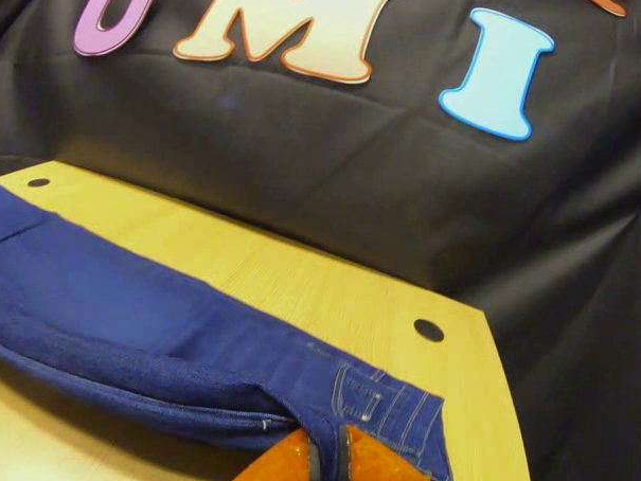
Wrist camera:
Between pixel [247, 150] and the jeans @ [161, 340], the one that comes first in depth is the jeans @ [161, 340].
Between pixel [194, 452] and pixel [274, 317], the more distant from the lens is pixel [274, 317].
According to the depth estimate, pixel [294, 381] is 31 cm from the camera.
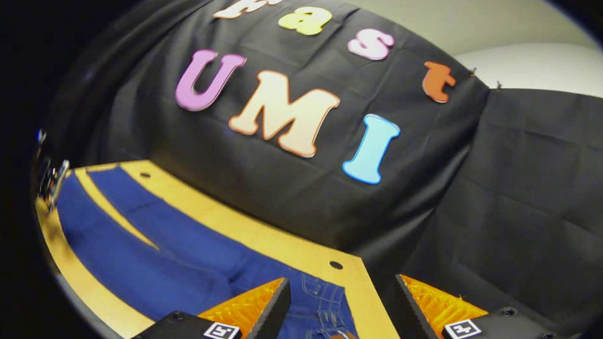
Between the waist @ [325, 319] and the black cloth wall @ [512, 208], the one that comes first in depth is the waist.
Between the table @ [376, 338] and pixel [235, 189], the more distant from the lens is pixel [235, 189].
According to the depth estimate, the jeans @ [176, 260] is 37 cm from the camera.
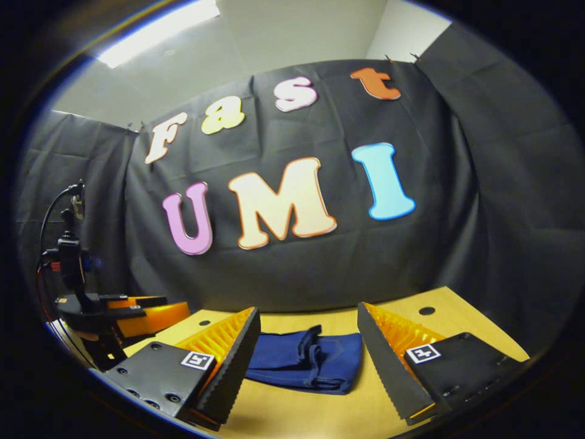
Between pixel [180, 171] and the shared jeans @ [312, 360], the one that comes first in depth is the shared jeans @ [312, 360].
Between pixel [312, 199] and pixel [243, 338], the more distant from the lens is pixel [312, 199].
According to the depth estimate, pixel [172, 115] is 86 cm from the camera.
